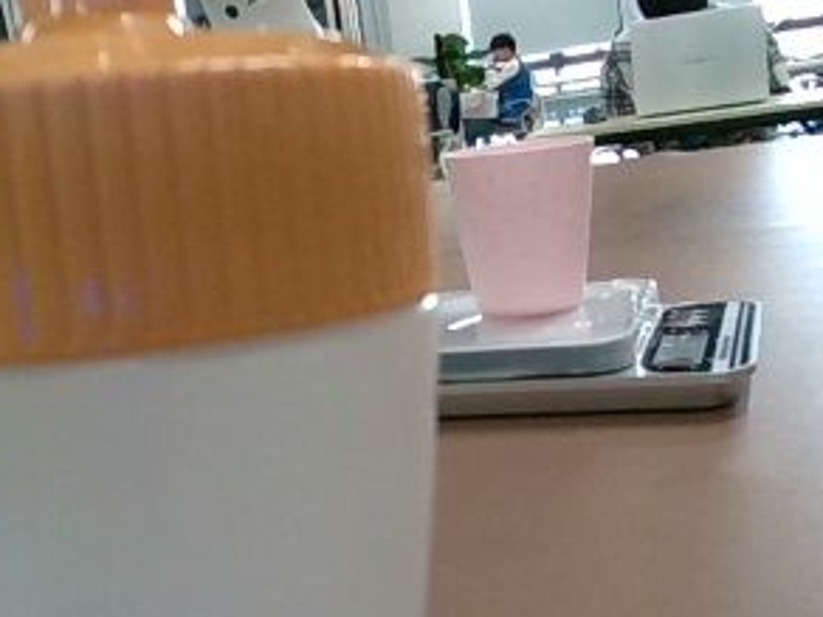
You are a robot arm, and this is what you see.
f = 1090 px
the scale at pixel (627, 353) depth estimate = 50 cm
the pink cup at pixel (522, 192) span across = 6 cm
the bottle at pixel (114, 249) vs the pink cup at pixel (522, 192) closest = the bottle
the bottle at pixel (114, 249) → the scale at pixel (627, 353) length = 45 cm
